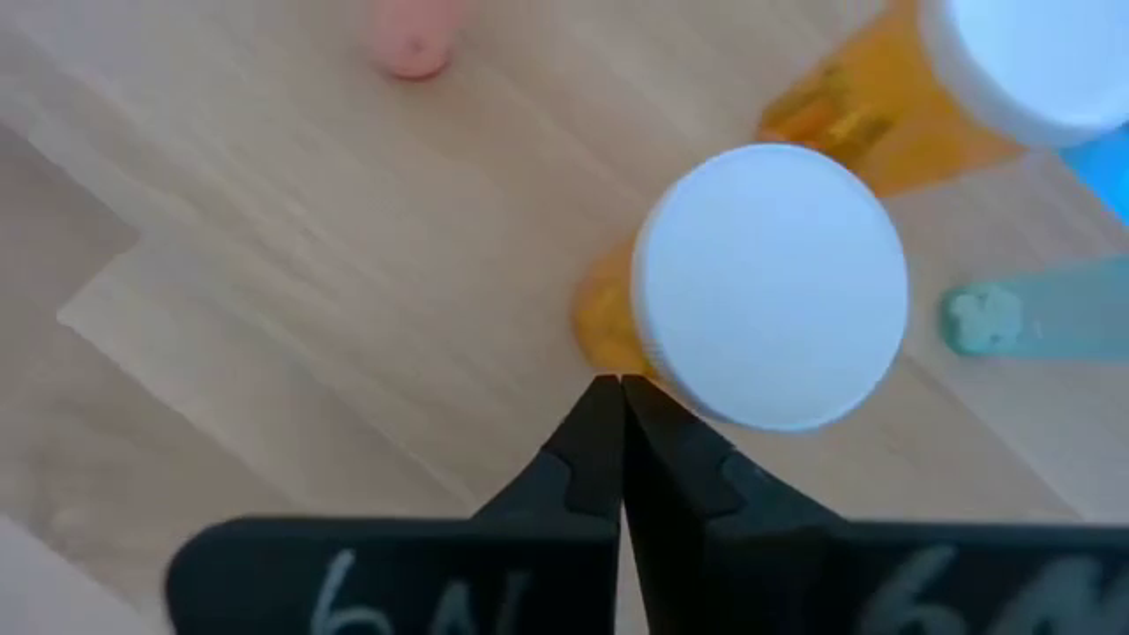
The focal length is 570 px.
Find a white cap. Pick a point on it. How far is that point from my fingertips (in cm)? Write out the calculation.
Where the fingertips would meet: pixel (618, 412), depth ≈ 10.9 cm
White cap: pixel (770, 284), depth ≈ 8.4 cm
Ahead = object depth - fingertip depth = 8.4 - 10.9 = -2.5 cm
Right of the fingertips ≈ 2.0 cm
Down from the fingertips ≈ -2.3 cm
Distance = sqrt(ahead^2 + right^2 + down^2) = sqrt((-2.5)^2 + 2.0^2 + (-2.3)^2) = 3.9 cm
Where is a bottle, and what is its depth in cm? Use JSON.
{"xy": [974, 80], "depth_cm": 9.7}
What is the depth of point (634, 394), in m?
0.10
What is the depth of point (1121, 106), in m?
0.10
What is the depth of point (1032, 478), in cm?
17.0
